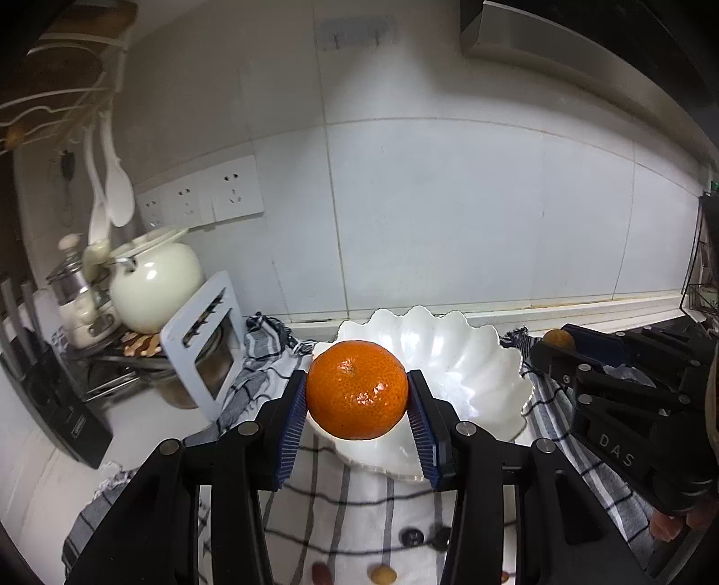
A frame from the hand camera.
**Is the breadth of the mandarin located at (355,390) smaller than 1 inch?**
No.

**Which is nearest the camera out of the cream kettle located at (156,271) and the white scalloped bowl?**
The cream kettle.

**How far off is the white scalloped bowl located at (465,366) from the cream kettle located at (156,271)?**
17.9 inches.

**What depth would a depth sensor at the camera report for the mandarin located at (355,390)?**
3.7 inches.

